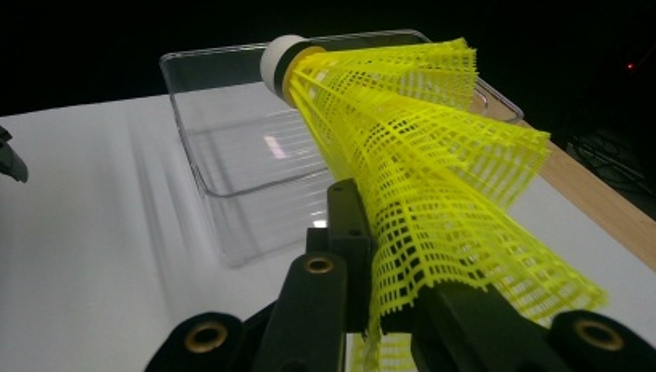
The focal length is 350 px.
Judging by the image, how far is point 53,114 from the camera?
0.316 metres

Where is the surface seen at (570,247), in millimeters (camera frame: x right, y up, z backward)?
(208, -53, -295)

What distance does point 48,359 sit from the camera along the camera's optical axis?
0.192 m

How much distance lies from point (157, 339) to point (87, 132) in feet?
0.678

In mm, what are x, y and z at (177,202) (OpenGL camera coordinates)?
(-118, -13, -274)

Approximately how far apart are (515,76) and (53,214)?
57.61 inches

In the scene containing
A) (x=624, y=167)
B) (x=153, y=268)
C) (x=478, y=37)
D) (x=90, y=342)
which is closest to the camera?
(x=90, y=342)

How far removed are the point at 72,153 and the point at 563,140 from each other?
69.46 inches

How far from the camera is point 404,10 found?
0.959 meters

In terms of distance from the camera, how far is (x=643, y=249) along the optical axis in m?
0.324

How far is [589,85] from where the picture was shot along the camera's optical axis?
1.262m

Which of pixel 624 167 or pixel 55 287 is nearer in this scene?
pixel 55 287

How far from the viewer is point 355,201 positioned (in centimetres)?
9.3

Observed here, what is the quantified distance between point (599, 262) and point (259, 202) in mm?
287

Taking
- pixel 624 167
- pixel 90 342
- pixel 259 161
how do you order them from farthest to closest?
1. pixel 624 167
2. pixel 259 161
3. pixel 90 342

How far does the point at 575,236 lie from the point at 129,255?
0.362m

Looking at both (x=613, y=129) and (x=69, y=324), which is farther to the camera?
(x=613, y=129)

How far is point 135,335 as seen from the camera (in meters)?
0.206

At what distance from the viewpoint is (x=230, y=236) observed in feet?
0.722

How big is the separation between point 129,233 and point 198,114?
143 mm

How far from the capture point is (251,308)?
8.92 inches

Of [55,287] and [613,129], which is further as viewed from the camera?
[613,129]

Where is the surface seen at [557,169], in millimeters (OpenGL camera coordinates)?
(262, 19, -393)
